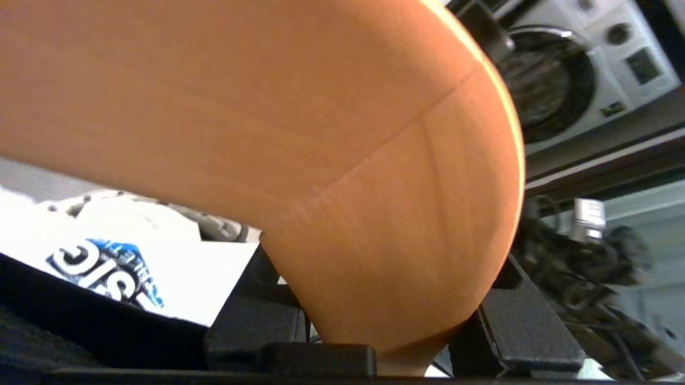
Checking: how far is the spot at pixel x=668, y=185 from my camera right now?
105.4 centimeters
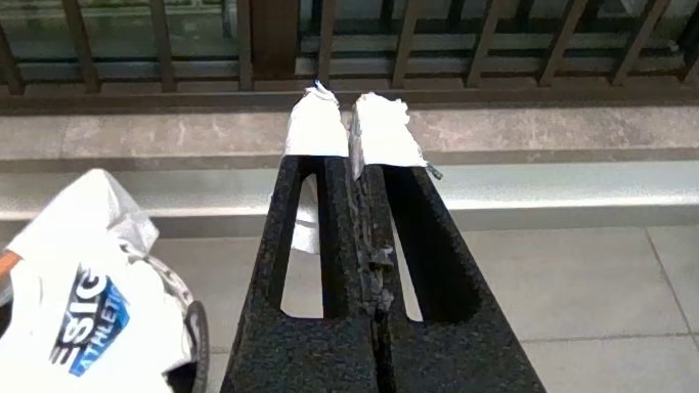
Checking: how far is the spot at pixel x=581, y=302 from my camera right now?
127.7 centimeters
